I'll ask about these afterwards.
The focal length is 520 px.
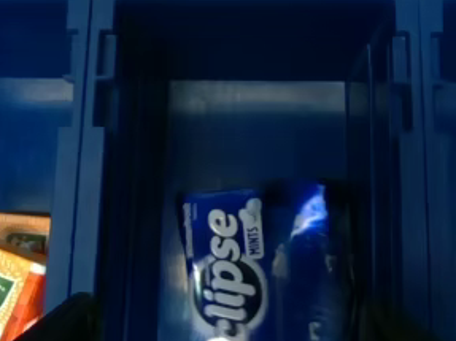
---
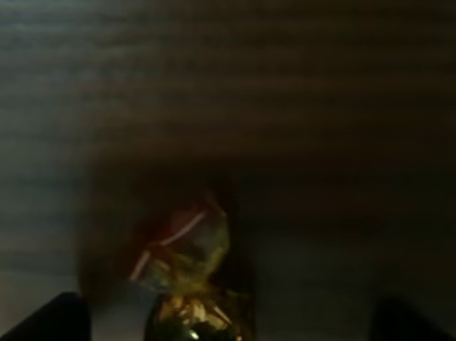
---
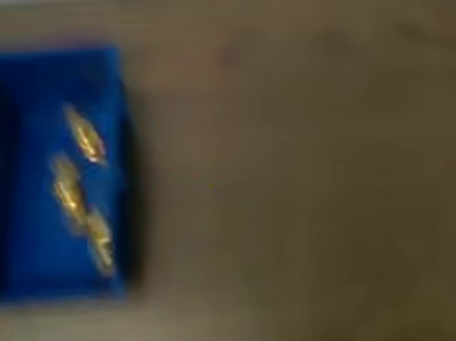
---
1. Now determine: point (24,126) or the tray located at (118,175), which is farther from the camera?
Comparing how far point (24,126) and the tray located at (118,175) are from the camera, the farther is point (24,126).
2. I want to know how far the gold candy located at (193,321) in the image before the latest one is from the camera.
The gold candy located at (193,321) in the image before the latest one has a depth from the camera of 8.9 centimeters.
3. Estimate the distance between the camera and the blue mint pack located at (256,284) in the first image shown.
The camera sees the blue mint pack located at (256,284) in the first image shown at a depth of 19.6 centimeters.
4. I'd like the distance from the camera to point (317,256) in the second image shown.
Relative to the camera, point (317,256) in the second image shown sits at a depth of 9.6 centimeters.
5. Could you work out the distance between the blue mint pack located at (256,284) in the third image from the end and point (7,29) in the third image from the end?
distance from the blue mint pack located at (256,284) in the third image from the end to point (7,29) in the third image from the end is roughly 12.9 centimeters
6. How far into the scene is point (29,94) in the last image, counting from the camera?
Looking through the camera, point (29,94) in the last image is about 39.0 centimeters away.
